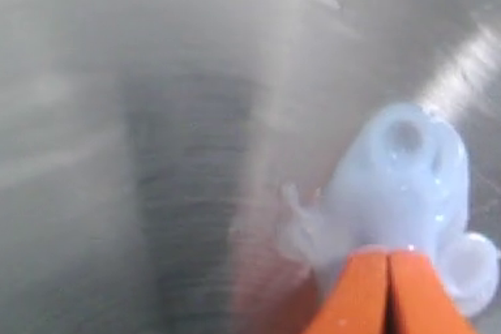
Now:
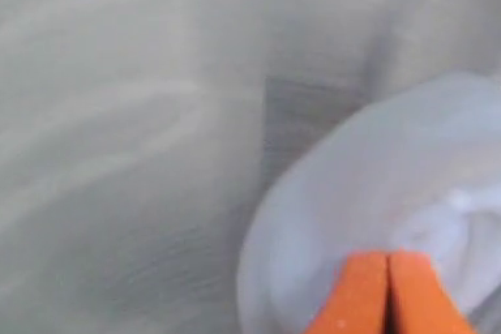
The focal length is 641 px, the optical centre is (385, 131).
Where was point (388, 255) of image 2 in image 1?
moved
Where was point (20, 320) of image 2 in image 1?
out of view
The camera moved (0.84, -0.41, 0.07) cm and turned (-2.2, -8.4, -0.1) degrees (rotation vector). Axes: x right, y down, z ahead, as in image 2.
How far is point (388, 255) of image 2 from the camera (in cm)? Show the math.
Same point in image 1: it moved, so can't triangulate
Estimated depth ≈ 11.4 cm
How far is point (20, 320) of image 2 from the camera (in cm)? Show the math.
Same point in image 1: out of view, so can't triangulate
Estimated depth ≈ 12.0 cm
